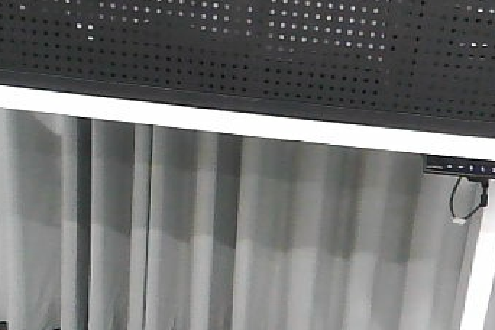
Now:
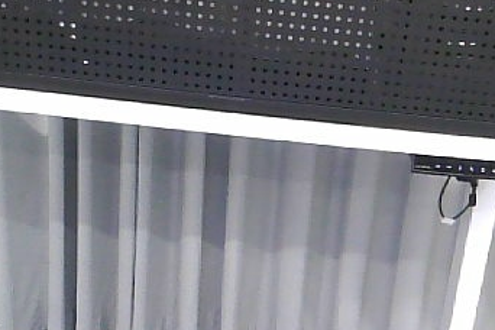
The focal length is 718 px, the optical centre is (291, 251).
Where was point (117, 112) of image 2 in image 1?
[131, 112]
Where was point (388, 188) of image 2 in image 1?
[399, 189]
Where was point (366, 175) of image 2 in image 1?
[378, 176]
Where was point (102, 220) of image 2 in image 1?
[115, 219]
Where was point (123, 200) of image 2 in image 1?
[136, 199]
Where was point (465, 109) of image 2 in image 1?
[476, 110]
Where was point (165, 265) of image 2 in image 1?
[177, 264]
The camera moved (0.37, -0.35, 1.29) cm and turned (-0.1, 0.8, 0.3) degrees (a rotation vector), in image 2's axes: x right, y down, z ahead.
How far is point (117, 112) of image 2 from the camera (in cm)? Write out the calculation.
In image 1: (131, 112)
Lens distortion: small
Corrected for the turn = (131, 112) rotated by (0.1, -0.8, -0.3) degrees = (120, 111)
Shift in x = 120 − 117 = 3 px, too small to triangulate
Depth by eye ≈ 103.0 cm
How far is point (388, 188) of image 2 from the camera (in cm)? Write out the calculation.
In image 1: (399, 189)
Lens distortion: small
Corrected for the turn = (399, 189) rotated by (0.1, -0.8, -0.3) degrees = (388, 187)
Shift in y = 187 − 188 = -1 px, too small to triangulate
Depth by eye ≈ 180.9 cm
